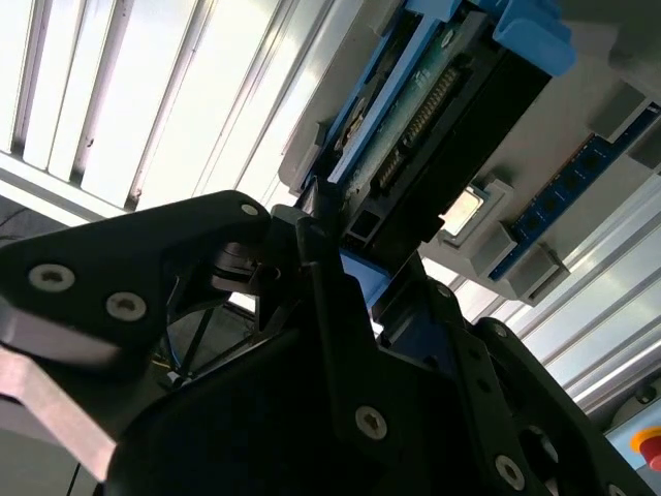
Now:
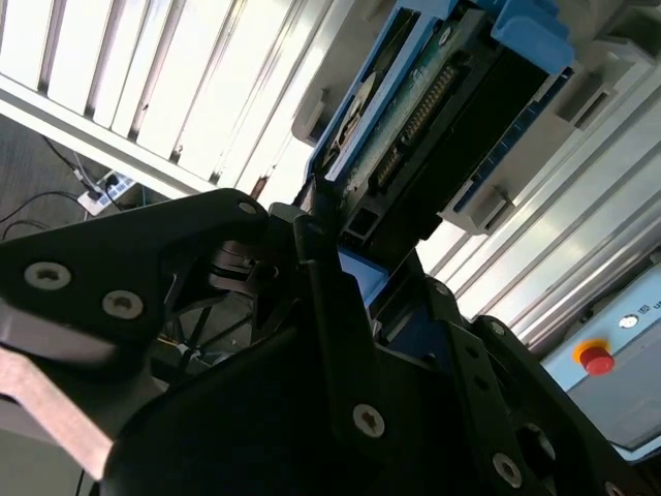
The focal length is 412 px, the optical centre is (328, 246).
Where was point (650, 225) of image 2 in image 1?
out of view
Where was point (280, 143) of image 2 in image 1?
[266, 186]
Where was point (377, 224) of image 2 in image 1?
moved
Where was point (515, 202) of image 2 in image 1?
[566, 261]
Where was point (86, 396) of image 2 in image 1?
on the gripper
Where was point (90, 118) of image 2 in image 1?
[19, 157]
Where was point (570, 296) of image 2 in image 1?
[628, 365]
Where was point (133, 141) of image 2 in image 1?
[77, 185]
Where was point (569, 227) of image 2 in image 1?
[638, 285]
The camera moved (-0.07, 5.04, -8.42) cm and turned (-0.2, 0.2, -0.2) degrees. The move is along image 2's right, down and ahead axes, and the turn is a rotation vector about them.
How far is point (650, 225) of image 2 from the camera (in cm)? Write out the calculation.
Same point in image 1: out of view, so can't triangulate
Depth: about 39.2 cm
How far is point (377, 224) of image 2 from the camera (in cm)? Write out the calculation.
Same point in image 1: it moved, so can't triangulate
Depth: about 12.2 cm
